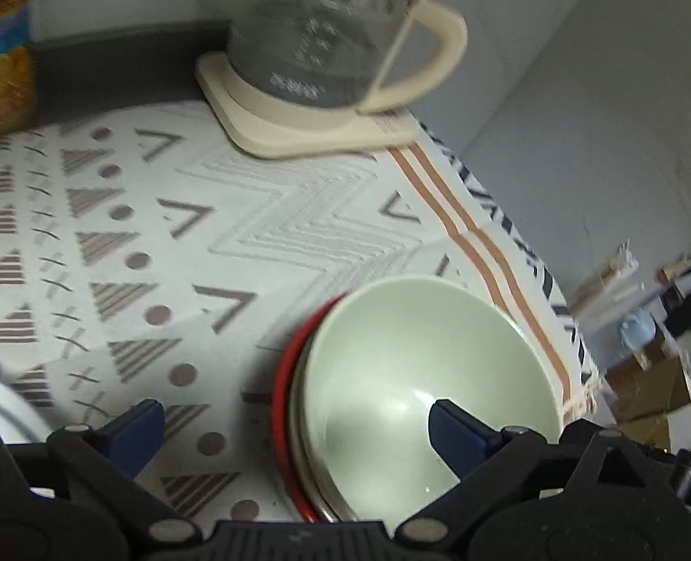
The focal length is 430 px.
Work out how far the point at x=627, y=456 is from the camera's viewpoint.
7.9 centimetres.
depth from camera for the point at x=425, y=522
6.3 centimetres.
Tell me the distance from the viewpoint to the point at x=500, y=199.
106.5 centimetres.
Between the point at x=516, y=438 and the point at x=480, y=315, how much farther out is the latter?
14.4 centimetres.
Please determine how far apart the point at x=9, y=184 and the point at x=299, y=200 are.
24.4 centimetres.
